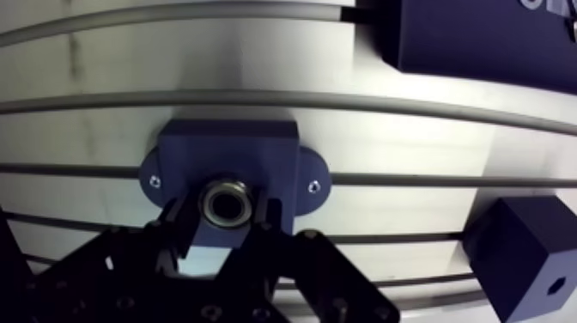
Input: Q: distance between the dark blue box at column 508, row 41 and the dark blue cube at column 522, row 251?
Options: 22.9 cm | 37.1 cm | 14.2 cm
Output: 14.2 cm
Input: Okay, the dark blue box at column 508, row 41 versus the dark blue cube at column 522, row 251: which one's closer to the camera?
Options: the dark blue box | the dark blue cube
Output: the dark blue box
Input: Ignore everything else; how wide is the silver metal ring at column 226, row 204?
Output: 2.8 cm
